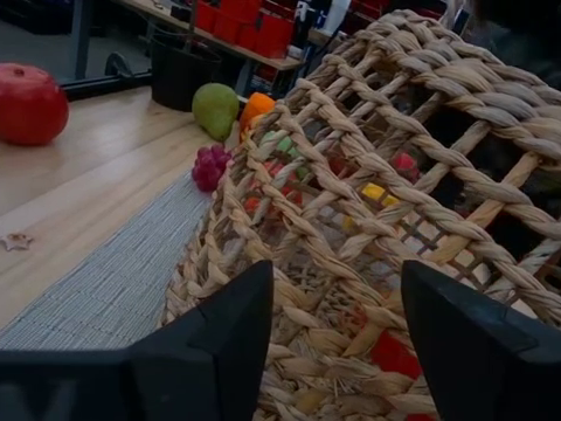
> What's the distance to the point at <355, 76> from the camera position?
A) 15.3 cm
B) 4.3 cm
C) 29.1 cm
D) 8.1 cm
A)
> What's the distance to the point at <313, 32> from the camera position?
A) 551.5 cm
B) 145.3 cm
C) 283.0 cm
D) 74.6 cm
C)
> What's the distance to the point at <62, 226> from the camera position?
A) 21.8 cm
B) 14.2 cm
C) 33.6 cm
C)
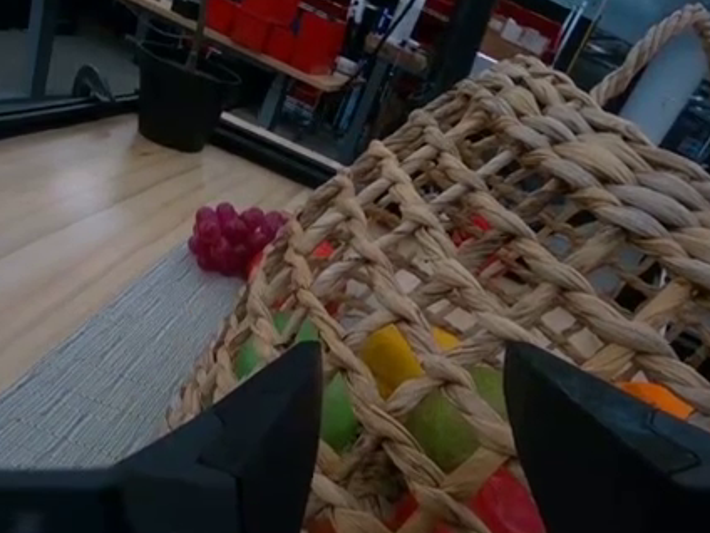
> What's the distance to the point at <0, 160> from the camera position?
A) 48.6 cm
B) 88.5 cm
A)
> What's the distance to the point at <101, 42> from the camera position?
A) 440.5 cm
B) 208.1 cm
A)
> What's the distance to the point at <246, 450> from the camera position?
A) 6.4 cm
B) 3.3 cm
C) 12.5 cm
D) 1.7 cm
A)
